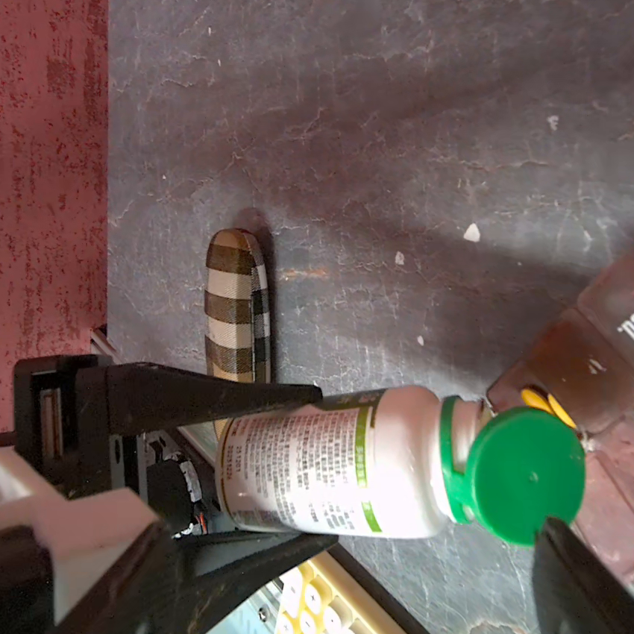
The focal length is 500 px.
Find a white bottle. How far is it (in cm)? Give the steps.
Position in the image: (392, 461)
Edge pixels: (220, 451), (584, 472)
Size in pixels = √((584 − 220)² + (472 − 451)²) = 365 px
Physical size ≈ 13.0 cm
Depth = focal length × physical size / size in pixels = 500 × 13.0 / 365 = 17.8 cm
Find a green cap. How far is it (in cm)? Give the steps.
Position in the image: (522, 479)
Edge pixels: (442, 465), (584, 483)
Size in pixels = √((584 − 442)² + (483 − 465)²) = 143 px
Physical size ≈ 4.4 cm
Depth = focal length × physical size / size in pixels = 500 × 4.4 / 143 = 15.4 cm
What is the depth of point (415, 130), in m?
0.267
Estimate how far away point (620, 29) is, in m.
0.193
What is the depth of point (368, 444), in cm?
17.3
